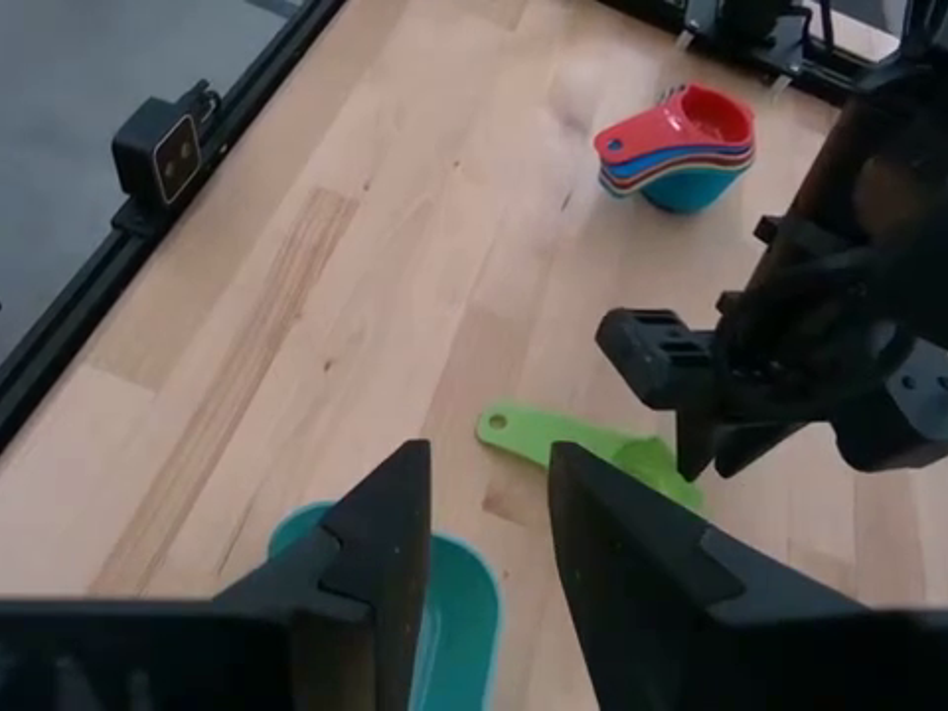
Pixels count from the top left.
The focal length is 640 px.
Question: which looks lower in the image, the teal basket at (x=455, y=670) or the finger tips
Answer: the teal basket at (x=455, y=670)

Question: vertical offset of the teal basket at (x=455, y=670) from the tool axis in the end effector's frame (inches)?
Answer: 7.1 down

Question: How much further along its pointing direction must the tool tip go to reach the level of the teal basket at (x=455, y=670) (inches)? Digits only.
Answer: 4.8

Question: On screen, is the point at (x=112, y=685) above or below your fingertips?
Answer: below

